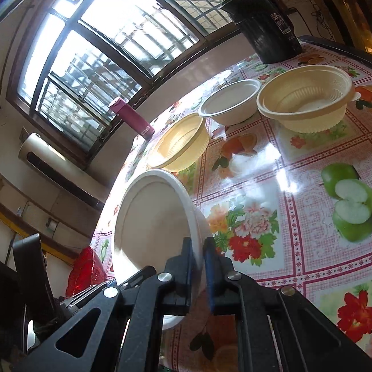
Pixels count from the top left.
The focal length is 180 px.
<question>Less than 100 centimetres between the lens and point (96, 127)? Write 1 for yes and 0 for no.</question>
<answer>0</answer>
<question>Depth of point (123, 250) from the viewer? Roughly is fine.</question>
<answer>around 20 centimetres</answer>
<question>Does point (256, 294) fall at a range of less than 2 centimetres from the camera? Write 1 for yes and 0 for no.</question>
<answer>0</answer>
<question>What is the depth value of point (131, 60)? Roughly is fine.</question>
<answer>around 120 centimetres</answer>
